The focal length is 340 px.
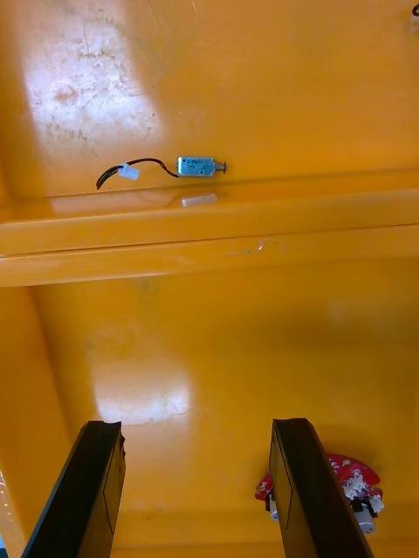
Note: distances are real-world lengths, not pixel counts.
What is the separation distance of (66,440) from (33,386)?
6.5 centimetres

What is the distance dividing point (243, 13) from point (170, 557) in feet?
1.330

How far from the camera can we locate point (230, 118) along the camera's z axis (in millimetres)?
193

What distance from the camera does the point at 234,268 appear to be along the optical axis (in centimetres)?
15.6

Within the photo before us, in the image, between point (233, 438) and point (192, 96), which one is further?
point (233, 438)

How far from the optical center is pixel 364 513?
0.254 metres

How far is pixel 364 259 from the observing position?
0.151 m

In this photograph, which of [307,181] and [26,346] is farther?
[26,346]

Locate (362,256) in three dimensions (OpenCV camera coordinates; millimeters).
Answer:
(71, -6, 150)

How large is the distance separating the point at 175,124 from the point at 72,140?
6.1 cm

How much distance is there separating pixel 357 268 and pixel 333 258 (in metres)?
0.076

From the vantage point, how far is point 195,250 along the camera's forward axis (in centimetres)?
15.3

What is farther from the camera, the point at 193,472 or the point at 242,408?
the point at 193,472

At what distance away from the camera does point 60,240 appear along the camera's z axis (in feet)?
0.507

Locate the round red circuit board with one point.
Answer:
[354, 480]

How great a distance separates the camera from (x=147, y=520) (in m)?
0.291

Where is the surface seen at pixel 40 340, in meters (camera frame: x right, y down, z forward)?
(-0.112, 0.049, 0.238)

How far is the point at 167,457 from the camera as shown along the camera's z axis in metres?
0.269
